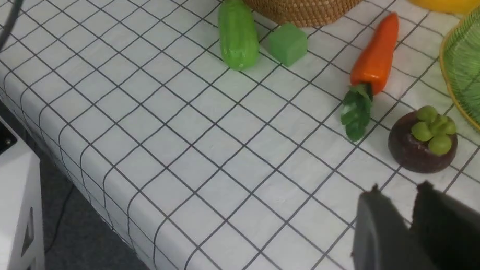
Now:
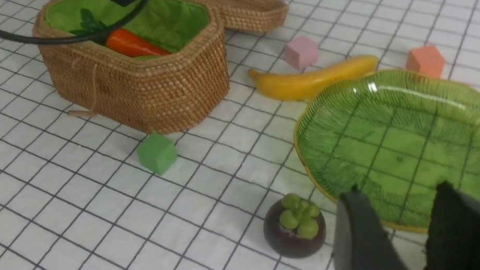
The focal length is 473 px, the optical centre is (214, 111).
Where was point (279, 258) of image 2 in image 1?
[398, 168]
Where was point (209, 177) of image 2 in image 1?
[337, 77]
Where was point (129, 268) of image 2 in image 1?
[247, 145]
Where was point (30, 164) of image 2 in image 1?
[166, 34]
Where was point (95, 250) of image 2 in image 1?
[218, 123]
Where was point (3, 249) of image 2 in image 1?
[137, 105]
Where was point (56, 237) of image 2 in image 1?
[184, 103]
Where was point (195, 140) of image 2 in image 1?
[327, 39]
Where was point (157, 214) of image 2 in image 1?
[280, 103]
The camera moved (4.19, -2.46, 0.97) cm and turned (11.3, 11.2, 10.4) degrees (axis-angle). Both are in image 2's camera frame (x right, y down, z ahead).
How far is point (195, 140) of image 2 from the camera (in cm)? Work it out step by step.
Same point in image 1: (327, 39)
Lens distortion: small
Without the rotation = (327, 39) rotated by (-11.3, -11.2, -10.4) degrees = (226, 123)
Disparity in x = 226 − 195 = 31 px
Pixels from centre = 226 − 214 = 12 px
Depth = (focal length × move right − pixels from centre × move ahead) / disparity = (473 × 4.19 − 12 × 0.97) / 31 = (1981.87 − 11.64) / 31 = 1970.23 / 31 = 63.6 cm
